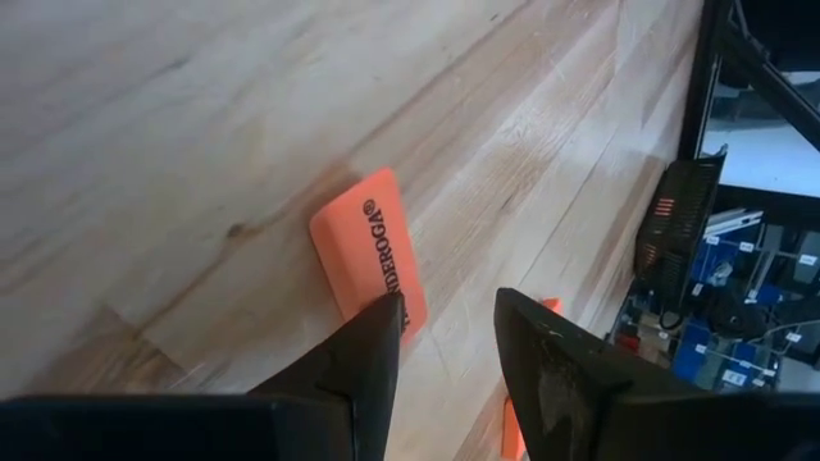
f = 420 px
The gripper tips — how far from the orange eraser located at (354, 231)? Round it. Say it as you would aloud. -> three centimetres
